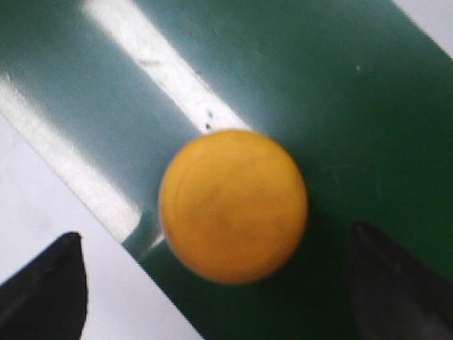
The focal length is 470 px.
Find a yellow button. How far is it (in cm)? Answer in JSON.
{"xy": [233, 204], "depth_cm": 13.1}
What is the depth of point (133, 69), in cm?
19.5
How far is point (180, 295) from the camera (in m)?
0.188
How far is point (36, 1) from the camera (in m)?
0.200
